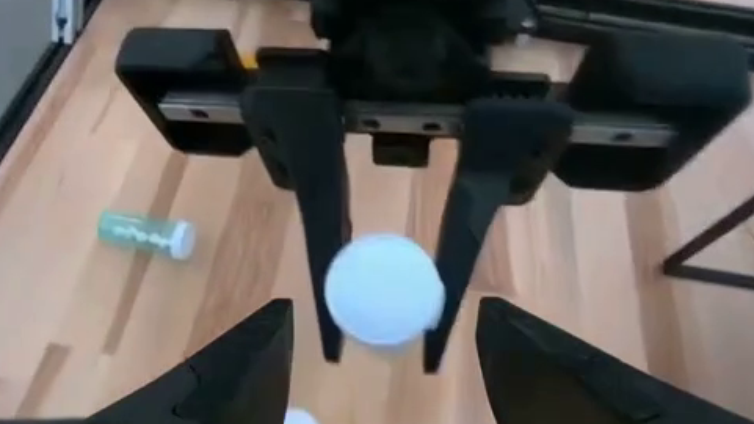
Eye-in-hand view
* **claw tip to the white cap @ x=384, y=288 distance (mm):** 9
* **the bottle @ x=157, y=236 separation from fingertips (mm):** 274
